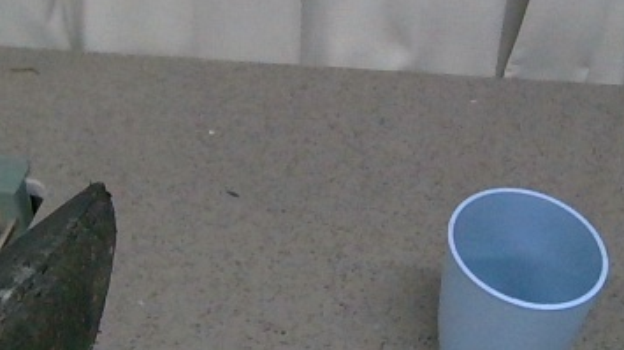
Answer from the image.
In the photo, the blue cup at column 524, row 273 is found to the right of the gripper.
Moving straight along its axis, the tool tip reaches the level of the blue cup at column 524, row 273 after 21 cm.
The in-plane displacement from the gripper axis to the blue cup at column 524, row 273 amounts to 10 cm to the right and 23 cm down.
